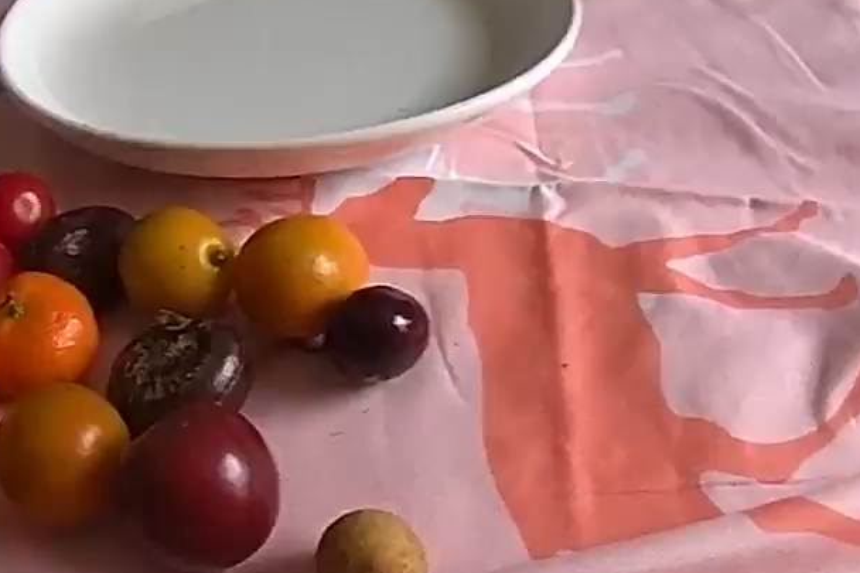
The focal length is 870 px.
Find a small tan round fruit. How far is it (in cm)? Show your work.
Position in the image: (369, 548)
Endpoints: (315, 557), (422, 543)
Size in the image = sqrt((422 - 315)**2 + (557 - 543)**2) = 108 px
Real size ~ 2.5 cm
Distance from the camera = focal length * real size / size in the image = 870 * 2.5 / 108 = 20.1 cm
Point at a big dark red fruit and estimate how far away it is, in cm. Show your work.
Position in the image: (195, 477)
Endpoints: (167, 414), (240, 561)
Size in the image = sqrt((240 - 167)**2 + (561 - 414)**2) = 164 px
Real size ~ 3.8 cm
Distance from the camera = focal length * real size / size in the image = 870 * 3.8 / 164 = 20.2 cm
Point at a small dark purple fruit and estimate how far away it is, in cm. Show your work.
Position in the image: (376, 337)
Endpoints: (340, 371), (413, 298)
Size in the image = sqrt((413 - 340)**2 + (371 - 298)**2) = 103 px
Real size ~ 2.8 cm
Distance from the camera = focal length * real size / size in the image = 870 * 2.8 / 103 = 23.7 cm
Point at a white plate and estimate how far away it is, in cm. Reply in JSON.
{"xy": [251, 37], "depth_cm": 37.3}
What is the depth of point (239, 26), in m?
0.380
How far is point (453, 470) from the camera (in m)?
0.229
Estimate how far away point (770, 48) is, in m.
0.390
